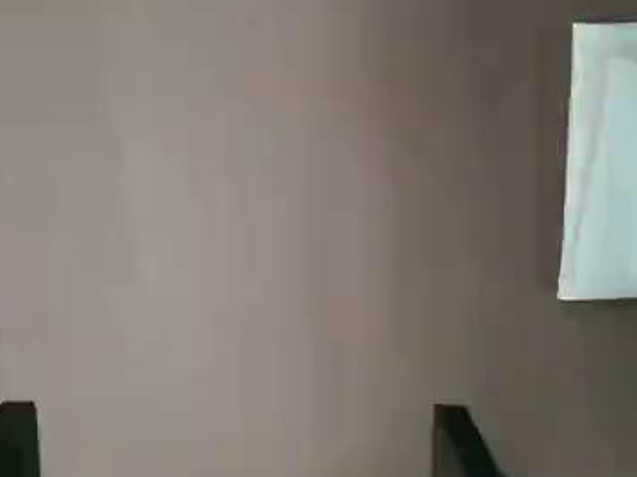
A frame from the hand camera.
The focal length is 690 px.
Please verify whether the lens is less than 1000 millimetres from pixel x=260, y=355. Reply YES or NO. YES.
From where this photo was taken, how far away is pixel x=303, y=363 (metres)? 0.667 metres.
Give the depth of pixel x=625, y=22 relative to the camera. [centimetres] 60.0 centimetres.
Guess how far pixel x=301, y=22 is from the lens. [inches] 23.0 inches.
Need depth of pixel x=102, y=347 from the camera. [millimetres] 653 millimetres.
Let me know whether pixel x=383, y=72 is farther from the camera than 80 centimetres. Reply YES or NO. NO.
